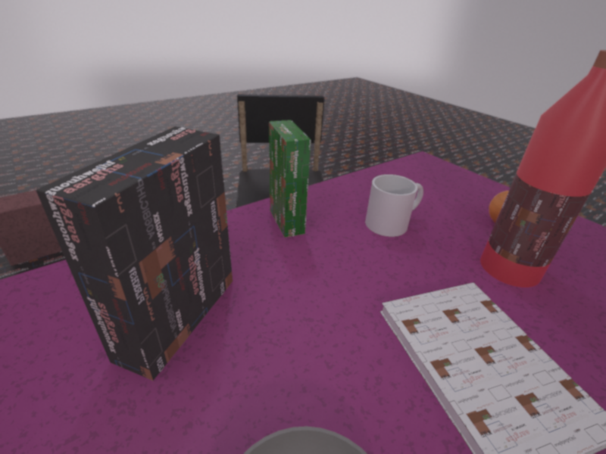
In this image, the depth of the surface at (377,209) is roughly 60.1 centimetres.
Looking at the mug at (392,206) and the surface at (39,309), what sits nearer the lens is the surface at (39,309).
The surface at (287,197) sits 55.7 centimetres from the camera.
The front-to-back separation from the box at (146,243) back to the surface at (270,326) is 12.9 centimetres.
Of the two, the surface at (14,222) and the surface at (407,175), the farther is the surface at (14,222).
From the lens, the surface at (253,289) is about 49.5 centimetres away.
The vector from the box at (146,243) to the mug at (392,206) has a length of 39.7 centimetres.
